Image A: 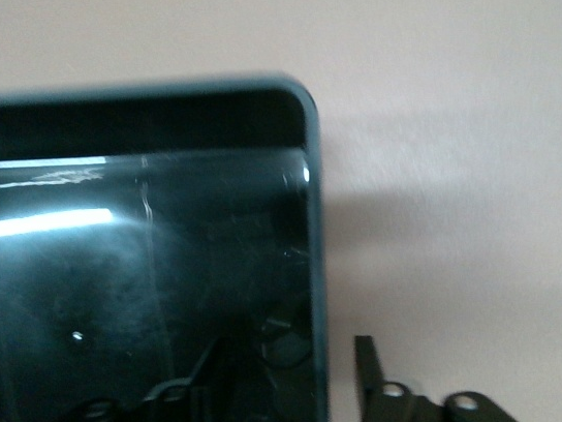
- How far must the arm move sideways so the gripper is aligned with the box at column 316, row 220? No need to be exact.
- It's 0.01 m right.
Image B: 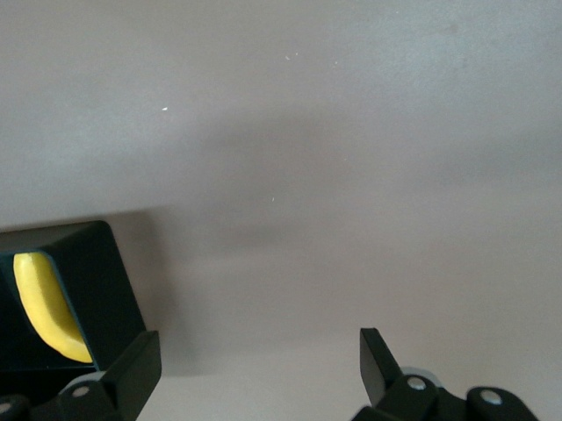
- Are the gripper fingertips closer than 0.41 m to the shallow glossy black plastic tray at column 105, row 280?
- Yes.
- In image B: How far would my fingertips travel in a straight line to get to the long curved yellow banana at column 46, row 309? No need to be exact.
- It measures 0.39 m.
